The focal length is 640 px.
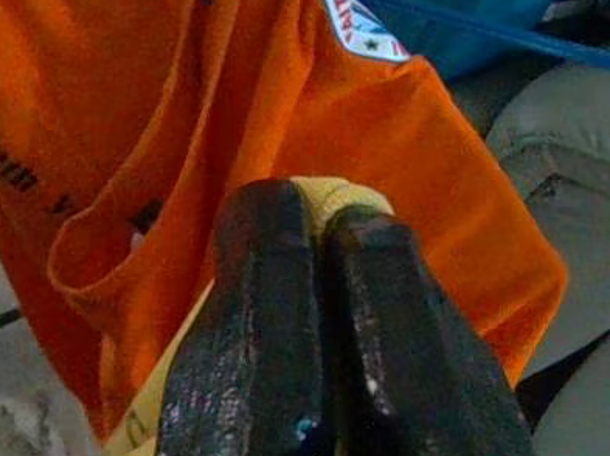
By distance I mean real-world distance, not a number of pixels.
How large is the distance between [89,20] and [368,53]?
12.8 cm

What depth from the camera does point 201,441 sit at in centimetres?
6.0

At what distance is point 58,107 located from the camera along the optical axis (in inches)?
12.00

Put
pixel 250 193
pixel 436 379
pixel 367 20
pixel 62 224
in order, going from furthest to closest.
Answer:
pixel 62 224, pixel 367 20, pixel 250 193, pixel 436 379

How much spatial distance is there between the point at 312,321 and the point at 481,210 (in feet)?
0.75

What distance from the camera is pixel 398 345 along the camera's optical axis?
64mm

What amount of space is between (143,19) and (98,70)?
0.04 m

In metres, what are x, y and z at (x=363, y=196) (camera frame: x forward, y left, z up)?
(0.096, -0.009, 0.005)

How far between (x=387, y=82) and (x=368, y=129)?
0.90 inches

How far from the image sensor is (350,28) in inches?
9.16

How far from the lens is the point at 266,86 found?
0.785 feet

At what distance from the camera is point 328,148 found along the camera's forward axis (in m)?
0.27

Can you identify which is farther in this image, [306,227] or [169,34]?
[169,34]

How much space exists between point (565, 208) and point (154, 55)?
480 mm

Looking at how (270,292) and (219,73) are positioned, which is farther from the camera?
(219,73)

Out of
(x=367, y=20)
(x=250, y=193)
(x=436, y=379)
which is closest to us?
(x=436, y=379)

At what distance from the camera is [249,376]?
6.1cm

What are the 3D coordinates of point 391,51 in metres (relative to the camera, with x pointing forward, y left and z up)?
(0.244, -0.034, 0.069)

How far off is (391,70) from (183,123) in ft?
0.30

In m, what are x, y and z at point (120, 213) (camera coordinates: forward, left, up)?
(0.316, 0.094, 0.007)

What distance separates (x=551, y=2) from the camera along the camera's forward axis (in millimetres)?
670

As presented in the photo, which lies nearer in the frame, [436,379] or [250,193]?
[436,379]

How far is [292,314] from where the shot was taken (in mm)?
67
